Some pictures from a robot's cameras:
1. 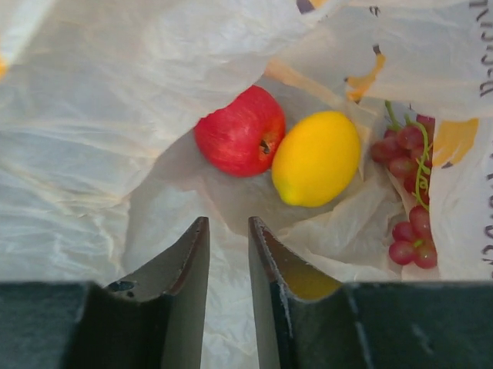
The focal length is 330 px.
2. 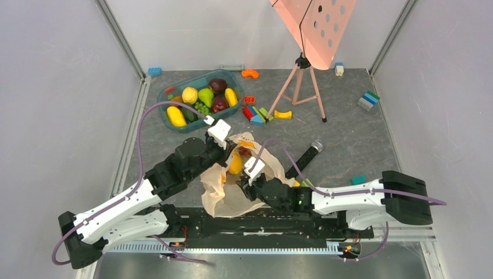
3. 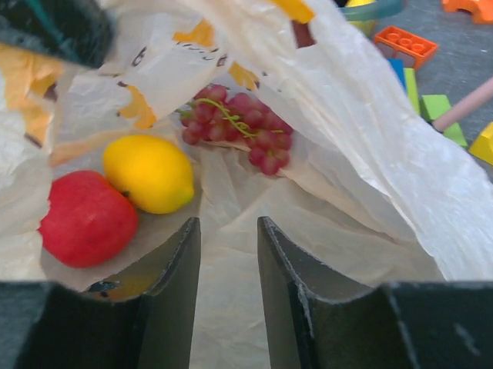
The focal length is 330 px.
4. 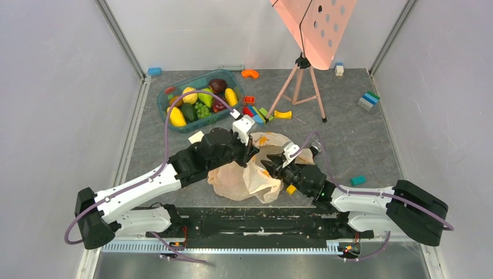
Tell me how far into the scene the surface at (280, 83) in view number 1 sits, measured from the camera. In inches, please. ~11.4 inches
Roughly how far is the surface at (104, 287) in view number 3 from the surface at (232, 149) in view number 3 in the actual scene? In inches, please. ~10.6 inches
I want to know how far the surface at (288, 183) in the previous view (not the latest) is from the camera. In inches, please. ~12.3 inches
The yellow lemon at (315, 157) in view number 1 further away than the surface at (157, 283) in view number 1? yes
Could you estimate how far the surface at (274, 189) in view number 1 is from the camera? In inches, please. ~11.6 inches
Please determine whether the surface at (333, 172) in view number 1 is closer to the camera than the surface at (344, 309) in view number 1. no
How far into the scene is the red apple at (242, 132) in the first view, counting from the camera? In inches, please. ~10.0 inches
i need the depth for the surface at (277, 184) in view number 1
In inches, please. ~10.4 inches
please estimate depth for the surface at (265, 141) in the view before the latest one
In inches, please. ~12.1 inches
